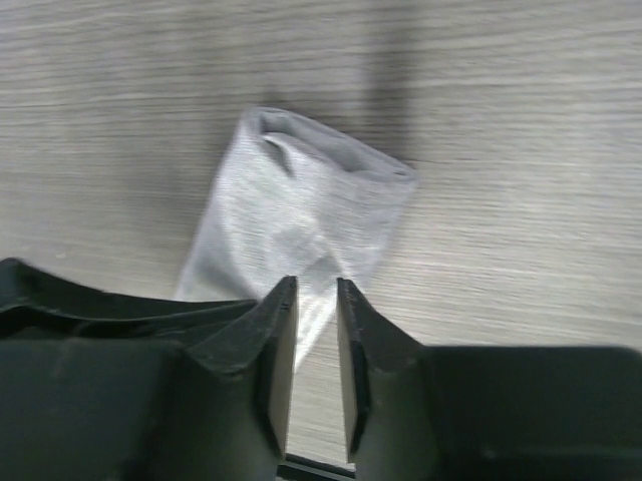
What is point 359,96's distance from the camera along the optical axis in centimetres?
16.6

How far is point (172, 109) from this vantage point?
196mm

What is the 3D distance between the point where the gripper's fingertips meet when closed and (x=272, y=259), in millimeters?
59

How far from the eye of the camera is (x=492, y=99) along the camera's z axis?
15.2 cm

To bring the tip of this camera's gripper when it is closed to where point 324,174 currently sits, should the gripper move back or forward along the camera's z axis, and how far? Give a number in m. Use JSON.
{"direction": "forward", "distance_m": 0.021}

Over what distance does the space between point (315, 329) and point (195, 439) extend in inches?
7.37

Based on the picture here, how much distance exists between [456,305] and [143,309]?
15.1cm

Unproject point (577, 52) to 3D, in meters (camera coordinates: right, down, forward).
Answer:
(0.090, -0.066, 0.137)

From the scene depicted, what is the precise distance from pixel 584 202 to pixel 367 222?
0.09 metres

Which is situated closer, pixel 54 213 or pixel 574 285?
pixel 574 285

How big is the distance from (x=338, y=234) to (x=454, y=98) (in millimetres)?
76

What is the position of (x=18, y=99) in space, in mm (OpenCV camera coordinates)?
(-173, -80, 222)

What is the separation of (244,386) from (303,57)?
146 mm

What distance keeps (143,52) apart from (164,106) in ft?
0.08

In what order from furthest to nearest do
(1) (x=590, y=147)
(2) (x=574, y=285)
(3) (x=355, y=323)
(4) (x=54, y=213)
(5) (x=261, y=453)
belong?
(4) (x=54, y=213), (2) (x=574, y=285), (1) (x=590, y=147), (3) (x=355, y=323), (5) (x=261, y=453)

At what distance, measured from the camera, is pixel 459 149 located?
0.17 meters

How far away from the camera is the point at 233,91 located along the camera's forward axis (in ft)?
0.60

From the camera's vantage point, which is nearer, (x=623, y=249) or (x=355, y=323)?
(x=355, y=323)

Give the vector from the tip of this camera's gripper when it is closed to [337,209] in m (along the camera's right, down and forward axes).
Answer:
(0.010, -0.032, 0.028)

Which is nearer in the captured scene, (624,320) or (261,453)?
(261,453)

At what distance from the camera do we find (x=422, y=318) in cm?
21.4

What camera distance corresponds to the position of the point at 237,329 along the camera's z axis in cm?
9.3

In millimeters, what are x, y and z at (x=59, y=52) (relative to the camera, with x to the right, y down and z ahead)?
(-134, -96, 199)

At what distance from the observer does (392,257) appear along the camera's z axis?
200mm

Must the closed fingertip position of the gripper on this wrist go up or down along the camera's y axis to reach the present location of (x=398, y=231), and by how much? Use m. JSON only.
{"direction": "up", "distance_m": 0.022}

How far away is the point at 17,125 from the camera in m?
0.23

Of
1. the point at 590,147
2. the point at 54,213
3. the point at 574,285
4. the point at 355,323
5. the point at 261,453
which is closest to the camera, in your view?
the point at 261,453
